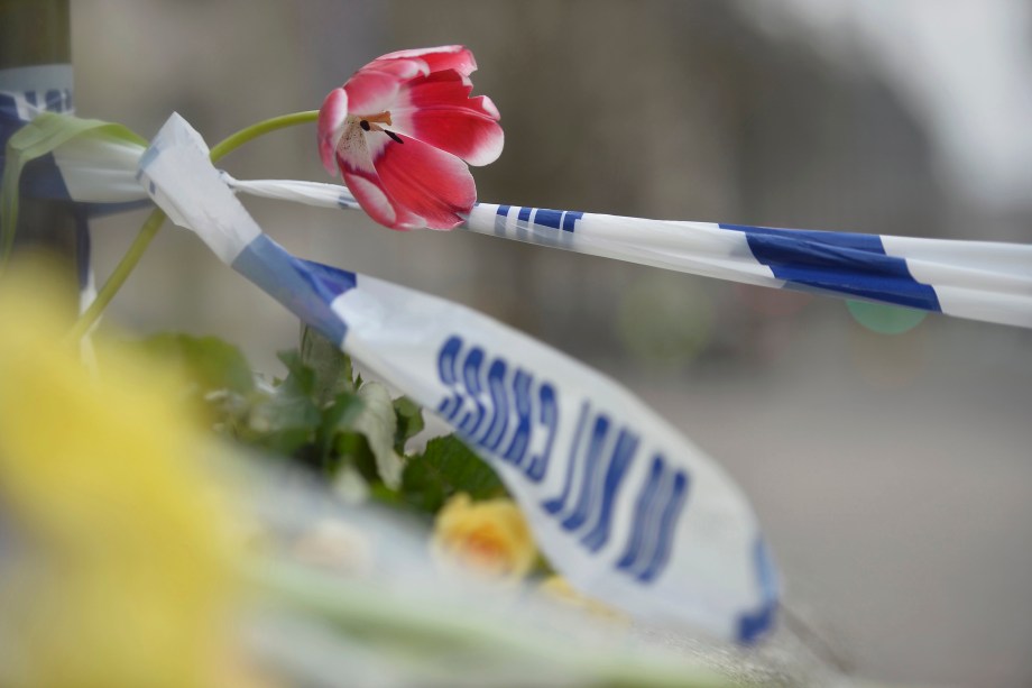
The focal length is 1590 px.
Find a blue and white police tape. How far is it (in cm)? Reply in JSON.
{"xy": [628, 239], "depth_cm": 58.4}
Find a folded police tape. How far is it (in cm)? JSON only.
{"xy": [516, 420], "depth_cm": 51.5}
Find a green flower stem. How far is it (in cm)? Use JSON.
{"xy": [160, 218], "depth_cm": 58.4}
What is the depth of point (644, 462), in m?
0.507
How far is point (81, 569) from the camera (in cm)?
40.3
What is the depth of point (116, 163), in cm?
61.4
